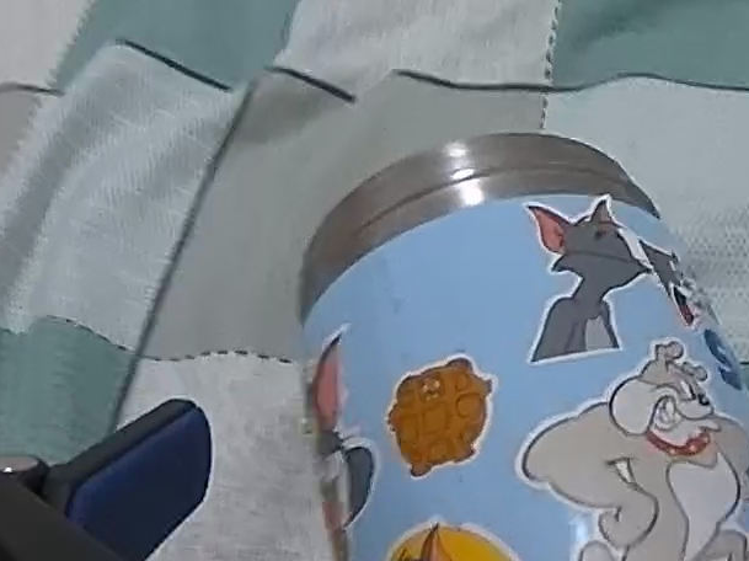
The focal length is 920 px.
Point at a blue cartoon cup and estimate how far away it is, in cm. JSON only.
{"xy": [546, 474], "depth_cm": 12.7}
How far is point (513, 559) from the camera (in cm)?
12.1
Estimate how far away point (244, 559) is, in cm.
18.7
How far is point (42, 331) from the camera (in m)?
0.217
